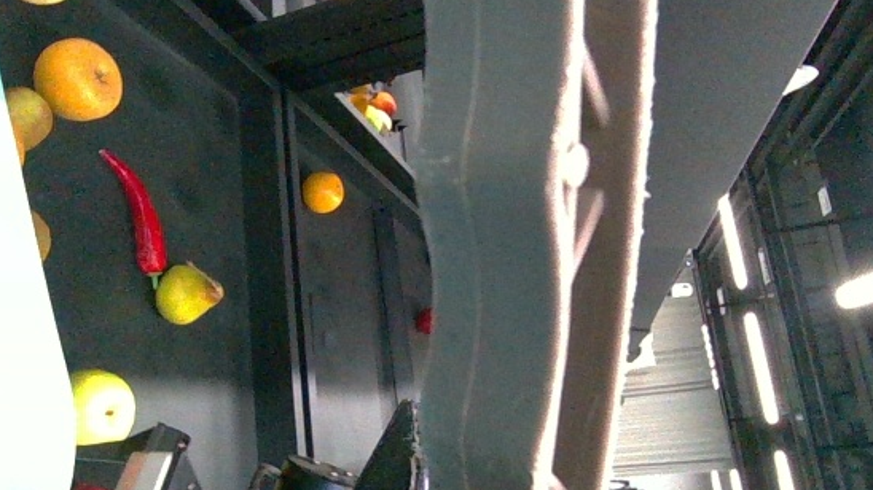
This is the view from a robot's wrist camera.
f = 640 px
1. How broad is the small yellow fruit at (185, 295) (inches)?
Approx. 2.7 in
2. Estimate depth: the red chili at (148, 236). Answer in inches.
Approx. 28.8 in
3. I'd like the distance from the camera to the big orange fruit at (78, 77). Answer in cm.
Approx. 62.2 cm
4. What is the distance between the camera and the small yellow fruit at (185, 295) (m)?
Approx. 0.740 m
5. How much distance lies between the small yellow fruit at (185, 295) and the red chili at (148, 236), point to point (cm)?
Approx. 8.0 cm
